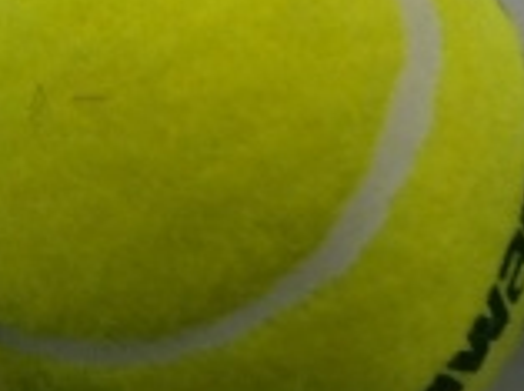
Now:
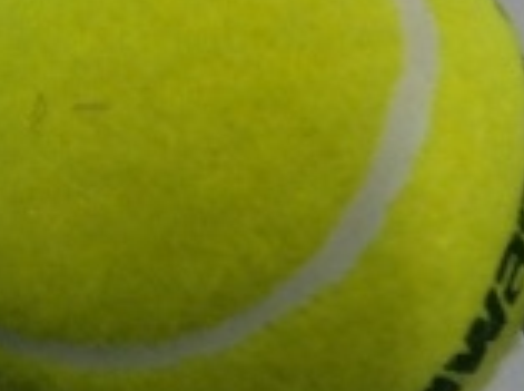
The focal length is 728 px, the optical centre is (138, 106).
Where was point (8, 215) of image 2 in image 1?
moved
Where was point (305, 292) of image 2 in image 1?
moved
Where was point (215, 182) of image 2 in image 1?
moved
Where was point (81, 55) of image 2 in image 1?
moved
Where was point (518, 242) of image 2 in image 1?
on the gripper
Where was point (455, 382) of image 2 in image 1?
on the gripper
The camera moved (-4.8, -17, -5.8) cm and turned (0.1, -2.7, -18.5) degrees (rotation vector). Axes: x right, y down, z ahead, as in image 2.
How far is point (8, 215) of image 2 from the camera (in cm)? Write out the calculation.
Match in image 1: it moved, so can't triangulate
Depth by eye ≈ 6.6 cm
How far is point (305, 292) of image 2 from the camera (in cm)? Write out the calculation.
Match in image 1: it moved, so can't triangulate
Depth by eye ≈ 6.1 cm
